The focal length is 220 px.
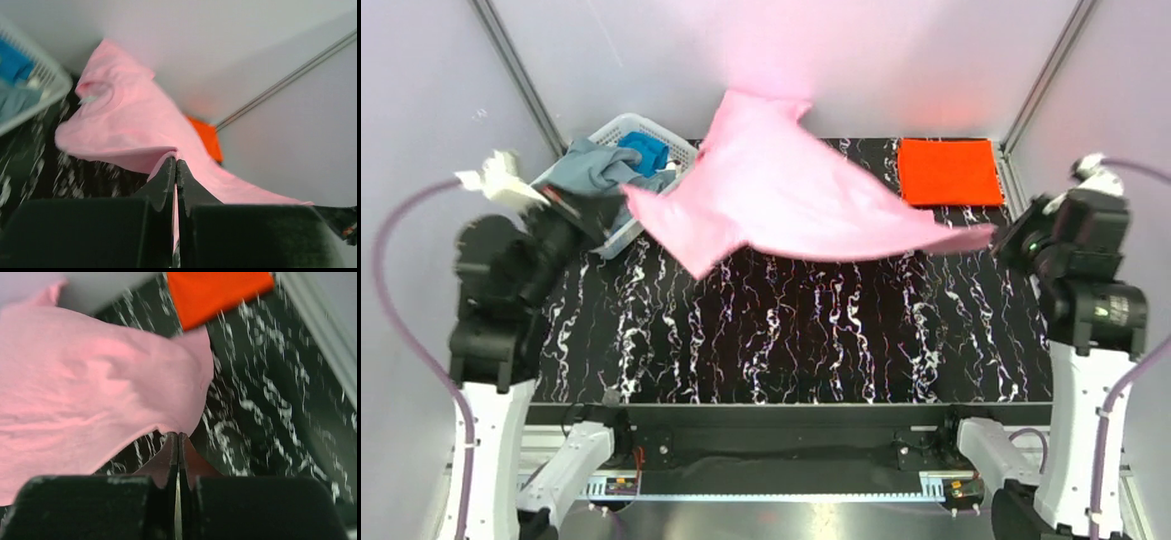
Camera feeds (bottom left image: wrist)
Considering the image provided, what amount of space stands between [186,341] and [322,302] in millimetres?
305

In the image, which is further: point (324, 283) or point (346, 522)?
point (324, 283)

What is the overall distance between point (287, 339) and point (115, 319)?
0.486m

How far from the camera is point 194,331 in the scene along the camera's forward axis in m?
0.556

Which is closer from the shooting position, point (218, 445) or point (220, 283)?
point (218, 445)

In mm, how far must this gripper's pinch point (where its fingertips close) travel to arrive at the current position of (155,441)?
401

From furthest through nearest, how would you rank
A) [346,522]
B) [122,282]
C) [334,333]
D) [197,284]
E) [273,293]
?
[122,282] > [197,284] > [273,293] > [334,333] > [346,522]

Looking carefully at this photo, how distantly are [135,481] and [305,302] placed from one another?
57.1 cm

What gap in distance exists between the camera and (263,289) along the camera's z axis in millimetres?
502

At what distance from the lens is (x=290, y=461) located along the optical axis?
429mm

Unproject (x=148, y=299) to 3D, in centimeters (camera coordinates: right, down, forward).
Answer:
(-9.3, -31.4, 62.8)

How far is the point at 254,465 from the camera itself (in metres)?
0.451

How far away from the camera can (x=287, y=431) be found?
1.442ft

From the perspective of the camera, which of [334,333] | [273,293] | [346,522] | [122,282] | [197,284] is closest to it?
[346,522]

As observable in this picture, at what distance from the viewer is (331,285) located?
1.455ft

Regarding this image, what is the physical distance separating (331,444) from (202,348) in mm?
339

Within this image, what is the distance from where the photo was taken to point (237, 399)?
488 mm

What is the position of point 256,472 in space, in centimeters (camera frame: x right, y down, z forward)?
(15.6, 13.1, 44.7)

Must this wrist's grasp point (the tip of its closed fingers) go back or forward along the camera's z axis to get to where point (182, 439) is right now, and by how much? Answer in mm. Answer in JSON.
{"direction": "back", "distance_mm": 22}

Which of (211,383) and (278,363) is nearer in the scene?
(278,363)

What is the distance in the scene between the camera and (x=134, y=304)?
2.113 ft

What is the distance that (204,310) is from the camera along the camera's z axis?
0.537 m

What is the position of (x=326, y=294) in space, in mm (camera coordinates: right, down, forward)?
(308, -240, 456)

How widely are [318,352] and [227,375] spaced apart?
18.9 cm

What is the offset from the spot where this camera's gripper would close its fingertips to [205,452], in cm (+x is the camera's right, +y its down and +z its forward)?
(5.8, 8.0, 34.3)

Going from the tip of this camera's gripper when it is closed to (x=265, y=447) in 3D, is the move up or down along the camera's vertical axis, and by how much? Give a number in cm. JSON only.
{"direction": "down", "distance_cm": 6.1}

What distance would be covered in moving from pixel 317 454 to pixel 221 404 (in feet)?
0.696
